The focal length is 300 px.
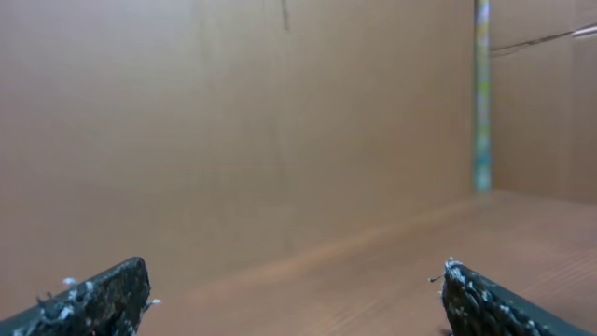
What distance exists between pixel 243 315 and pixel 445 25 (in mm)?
935

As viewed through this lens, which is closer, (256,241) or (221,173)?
(221,173)

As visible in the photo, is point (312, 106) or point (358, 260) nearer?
point (358, 260)

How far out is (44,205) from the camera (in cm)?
50.3

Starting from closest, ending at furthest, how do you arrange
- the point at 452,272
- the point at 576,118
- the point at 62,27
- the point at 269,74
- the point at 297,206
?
the point at 452,272, the point at 62,27, the point at 269,74, the point at 297,206, the point at 576,118

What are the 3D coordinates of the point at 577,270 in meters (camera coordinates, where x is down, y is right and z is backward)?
(0.174, 0.476, -0.514)

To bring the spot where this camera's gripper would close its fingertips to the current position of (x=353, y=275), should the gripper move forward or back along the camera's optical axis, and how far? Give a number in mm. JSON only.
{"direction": "forward", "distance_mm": 480}

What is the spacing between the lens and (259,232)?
0.678 m

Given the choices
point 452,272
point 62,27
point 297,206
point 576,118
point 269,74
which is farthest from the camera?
point 576,118

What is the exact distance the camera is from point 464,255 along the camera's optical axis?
604 millimetres

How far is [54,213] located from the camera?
1.673 ft

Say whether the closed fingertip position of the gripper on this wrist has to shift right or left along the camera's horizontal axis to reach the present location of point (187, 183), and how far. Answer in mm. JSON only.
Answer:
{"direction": "left", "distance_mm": 223}

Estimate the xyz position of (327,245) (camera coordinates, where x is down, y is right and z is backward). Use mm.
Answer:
(183, 67, -718)

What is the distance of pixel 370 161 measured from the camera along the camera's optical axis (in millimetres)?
803

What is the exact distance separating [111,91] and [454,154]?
928 millimetres

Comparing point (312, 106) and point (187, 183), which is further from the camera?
point (312, 106)

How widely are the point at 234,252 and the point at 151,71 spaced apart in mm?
397

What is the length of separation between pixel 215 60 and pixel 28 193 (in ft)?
1.303

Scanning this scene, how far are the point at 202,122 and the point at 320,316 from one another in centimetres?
41.8

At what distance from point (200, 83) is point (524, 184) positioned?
974 millimetres

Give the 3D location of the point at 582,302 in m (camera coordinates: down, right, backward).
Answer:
(0.194, 0.410, -0.436)

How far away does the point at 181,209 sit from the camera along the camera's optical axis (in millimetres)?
601

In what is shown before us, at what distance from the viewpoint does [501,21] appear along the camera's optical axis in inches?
36.24

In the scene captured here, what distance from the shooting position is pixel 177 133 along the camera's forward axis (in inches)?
23.19

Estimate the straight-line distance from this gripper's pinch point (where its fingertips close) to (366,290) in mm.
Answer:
477

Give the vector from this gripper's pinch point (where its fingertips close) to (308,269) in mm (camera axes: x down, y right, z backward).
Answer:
(173, 19, -527)

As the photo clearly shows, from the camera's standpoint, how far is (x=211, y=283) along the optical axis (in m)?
0.606
